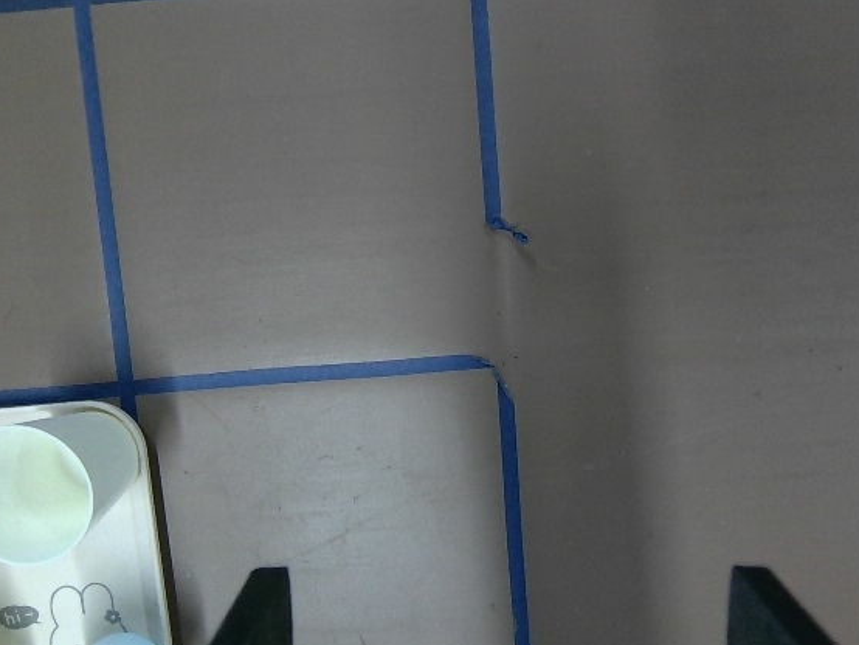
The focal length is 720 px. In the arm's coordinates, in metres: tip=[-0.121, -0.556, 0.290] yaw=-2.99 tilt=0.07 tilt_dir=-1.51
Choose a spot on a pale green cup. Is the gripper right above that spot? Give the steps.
Pale green cup: at (22, 493)
Where the gripper would land: (482, 392)
Error right in the image: about -0.279 m
Error up in the image: about -0.051 m
Image right, in the arm's axes = (cos(yaw), sin(yaw)) = (cos(-2.99), sin(-2.99)) = (-0.989, -0.151)
Image up, in the arm's axes = (-sin(yaw), cos(yaw)) = (0.151, -0.989)
Move = error right * image right + error up * image up = -0.279 * (-0.989, -0.151) + (-0.051) * (0.151, -0.989) = (0.268, 0.093) m
New position = tip + move = (-0.121, -0.556) + (0.268, 0.093) = (0.147, -0.463) m
Distance to move = sqrt(0.268^2 + 0.093^2) = 0.284 m
Lined up (within 0.02 m)? 0.284 >= 0.02, so no
